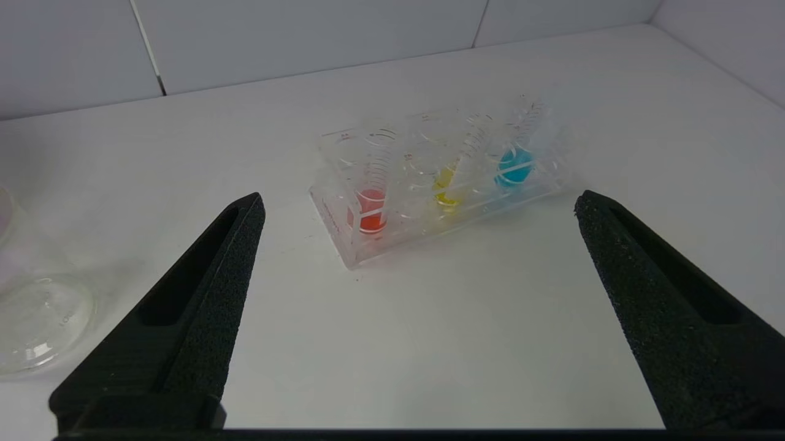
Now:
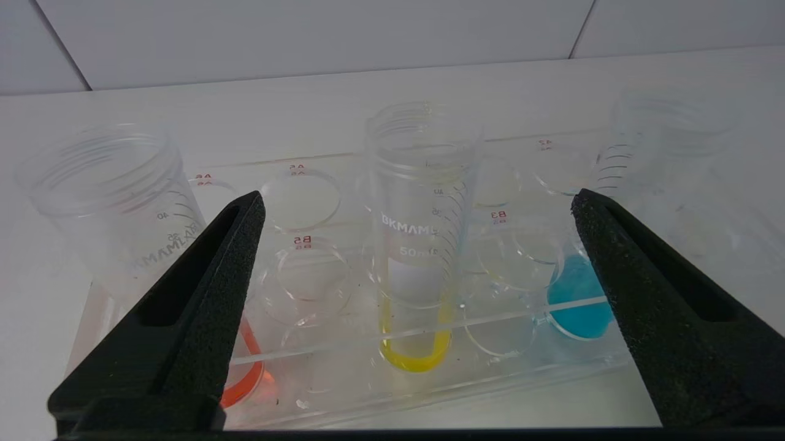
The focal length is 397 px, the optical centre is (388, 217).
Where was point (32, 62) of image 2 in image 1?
[128, 79]
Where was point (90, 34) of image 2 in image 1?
[173, 56]
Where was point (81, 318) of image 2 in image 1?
hidden
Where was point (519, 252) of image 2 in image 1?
[472, 158]
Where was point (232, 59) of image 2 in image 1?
[265, 64]
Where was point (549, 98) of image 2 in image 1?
[465, 73]
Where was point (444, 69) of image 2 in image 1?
[398, 59]
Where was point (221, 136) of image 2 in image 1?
[277, 116]
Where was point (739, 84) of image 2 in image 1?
[564, 55]
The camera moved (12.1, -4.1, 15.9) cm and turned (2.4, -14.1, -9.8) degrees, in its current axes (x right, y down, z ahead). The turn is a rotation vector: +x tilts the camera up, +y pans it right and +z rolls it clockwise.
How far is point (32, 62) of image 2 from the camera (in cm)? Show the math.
Match in image 1: (128, 79)
Lens distortion: small
Without the rotation = (128, 79) rotated by (-2.4, 14.1, 9.8) degrees = (274, 82)
Shift in x = 274 - 32 = 242 px
Pixels from centre = 274 - 388 = -114 px
Depth = (focal length · move right - pixels from centre · move ahead) / shift = (397 · 12.1 - (-114) · 15.9) / 242 = (4803.7 - (-1812.6)) / 242 = 6616.3 / 242 = 27.3 cm
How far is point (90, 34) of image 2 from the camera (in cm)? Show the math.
Match in image 1: (173, 56)
Lens distortion: small
Without the rotation = (173, 56) rotated by (-2.4, 14.1, 9.8) degrees = (314, 65)
Shift in x = 314 - 90 = 224 px
Pixels from centre = 314 - 388 = -74 px
Depth = (focal length · move right - pixels from centre · move ahead) / shift = (397 · 12.1 - (-74) · 15.9) / 224 = (4803.7 - (-1176.6)) / 224 = 5980.3 / 224 = 26.7 cm
